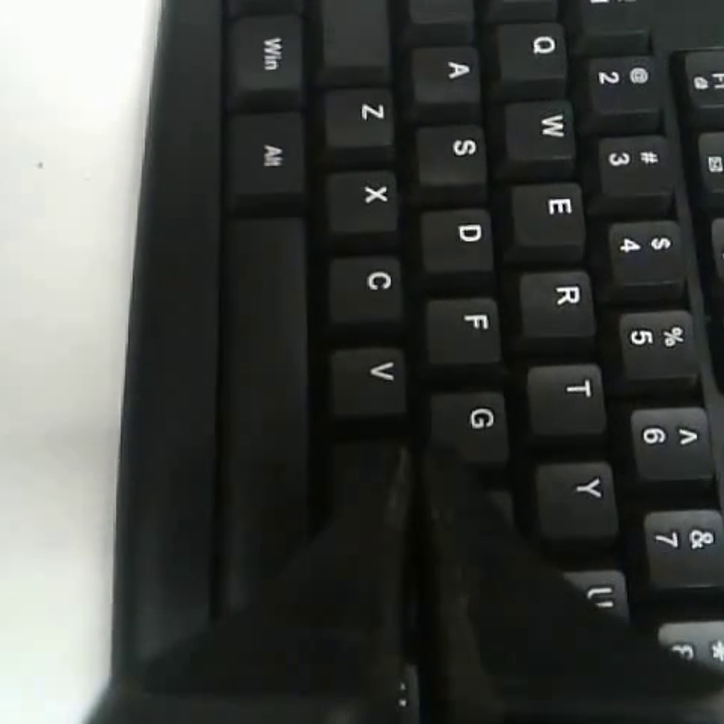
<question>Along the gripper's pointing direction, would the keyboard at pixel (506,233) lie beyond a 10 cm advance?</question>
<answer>Nope.</answer>
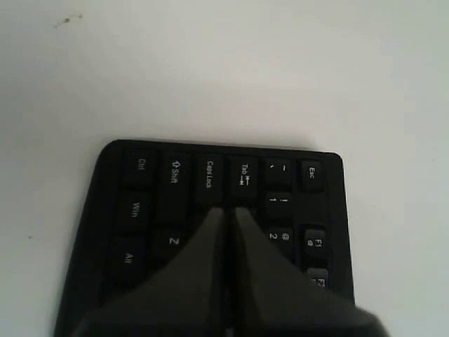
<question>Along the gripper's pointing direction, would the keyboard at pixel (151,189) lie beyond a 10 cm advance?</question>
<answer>Nope.</answer>
